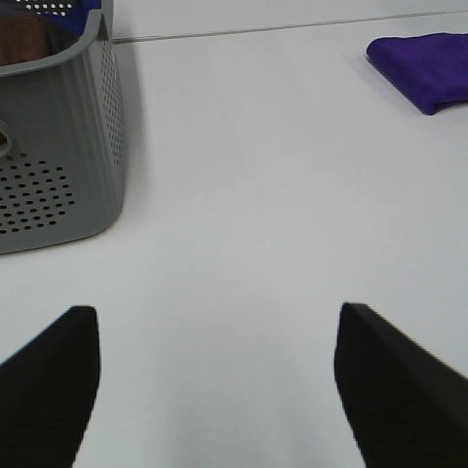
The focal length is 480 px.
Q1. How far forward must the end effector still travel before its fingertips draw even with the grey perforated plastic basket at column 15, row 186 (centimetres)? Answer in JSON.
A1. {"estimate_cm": 26.6}

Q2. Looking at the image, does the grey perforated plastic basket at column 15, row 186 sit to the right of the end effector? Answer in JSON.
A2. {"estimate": false}

